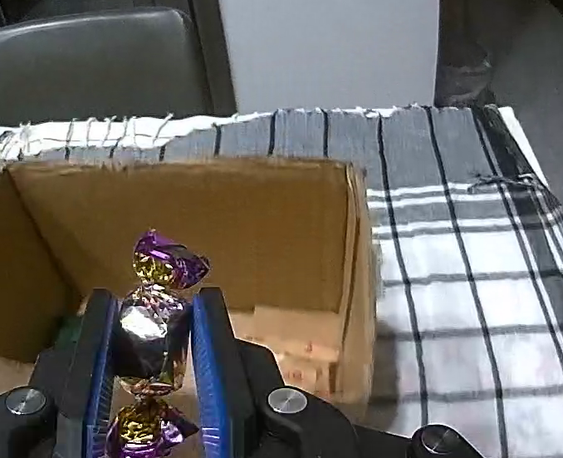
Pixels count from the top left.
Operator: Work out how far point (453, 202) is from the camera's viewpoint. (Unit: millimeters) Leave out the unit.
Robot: 477
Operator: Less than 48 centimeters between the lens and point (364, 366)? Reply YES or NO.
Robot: YES
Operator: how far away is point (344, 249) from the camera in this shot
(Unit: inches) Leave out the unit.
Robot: 13.4
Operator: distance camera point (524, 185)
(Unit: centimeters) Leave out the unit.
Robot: 48.2
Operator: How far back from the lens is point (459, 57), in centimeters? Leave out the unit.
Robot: 163.1
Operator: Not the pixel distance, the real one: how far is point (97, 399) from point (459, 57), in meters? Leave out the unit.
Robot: 1.787
